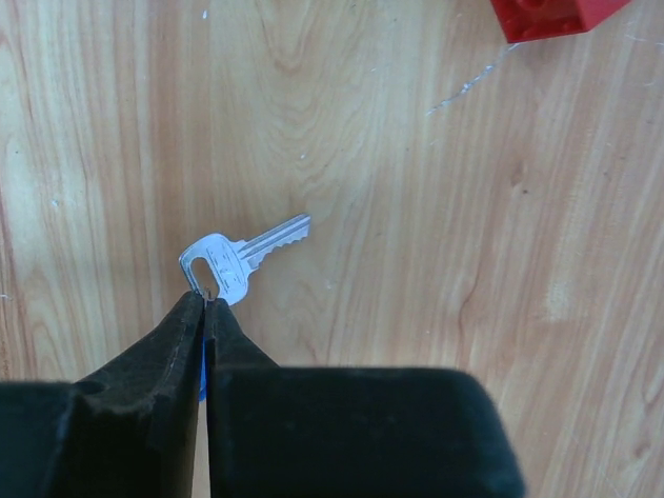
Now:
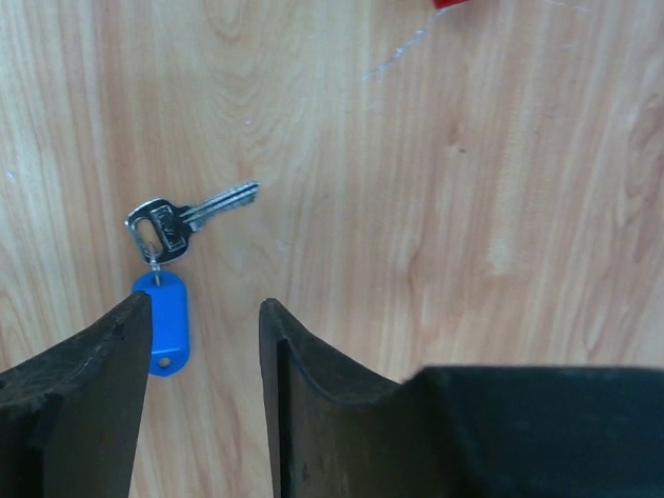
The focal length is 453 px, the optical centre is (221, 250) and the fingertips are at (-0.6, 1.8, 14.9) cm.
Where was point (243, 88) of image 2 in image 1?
[300, 121]
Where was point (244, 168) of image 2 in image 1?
[295, 204]
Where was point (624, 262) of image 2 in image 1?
out of view
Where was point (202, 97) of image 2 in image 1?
[256, 128]
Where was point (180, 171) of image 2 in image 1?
[229, 203]
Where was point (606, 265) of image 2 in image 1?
out of view
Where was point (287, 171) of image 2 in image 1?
[340, 207]
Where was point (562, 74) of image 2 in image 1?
[639, 113]
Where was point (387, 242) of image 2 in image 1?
[439, 284]
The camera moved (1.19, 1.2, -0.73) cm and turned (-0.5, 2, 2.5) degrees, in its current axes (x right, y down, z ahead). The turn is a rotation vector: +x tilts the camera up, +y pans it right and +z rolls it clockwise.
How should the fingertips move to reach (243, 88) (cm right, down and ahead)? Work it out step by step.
In image 1: (300, 121)
Lens distortion: small
Corrected for the turn = (300, 121) rotated by (0.5, -2, -2.5) degrees = (278, 114)
Disparity in x = 278 - 243 = 35 px
Pixels from centre = 278 - 221 = 57 px
Depth = (focal length * move right - pixels from centre * move ahead) / disparity = (453 * 1.19 - 57 * (-0.73)) / 35 = (539.07 - (-41.61)) / 35 = 580.68 / 35 = 16.6 cm
Right of the camera = (x - centre x) * depth / focal length = (243 - 221) * 16.6 / 453 = 0.8 cm
Down from the camera = (y - centre y) * depth / focal length = (88 - 250) * 16.6 / 453 = -5.9 cm
Offset = (right, down, depth) - fingertips = (0.8, -5.9, 16.6) - (-0.6, 1.8, 14.9) = (1.4, -7.7, 1.7) cm
If I closed now, would that point be between the fingertips? no
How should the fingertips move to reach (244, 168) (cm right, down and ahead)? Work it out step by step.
In image 1: (295, 204)
Lens distortion: small
Corrected for the turn = (295, 204) rotated by (0.5, -2, -2.5) degrees = (277, 197)
Disparity in x = 277 - 244 = 33 px
Pixels from centre = 277 - 221 = 56 px
Depth = (focal length * move right - pixels from centre * move ahead) / disparity = (453 * 1.19 - 56 * (-0.73)) / 33 = (539.07 - (-40.88)) / 33 = 579.95 / 33 = 17.6 cm
Right of the camera = (x - centre x) * depth / focal length = (244 - 221) * 17.6 / 453 = 0.9 cm
Down from the camera = (y - centre y) * depth / focal length = (168 - 250) * 17.6 / 453 = -3.2 cm
Offset = (right, down, depth) - fingertips = (0.9, -3.2, 17.6) - (-0.6, 1.8, 14.9) = (1.5, -5.0, 2.7) cm
If I closed now, would that point be between the fingertips? no
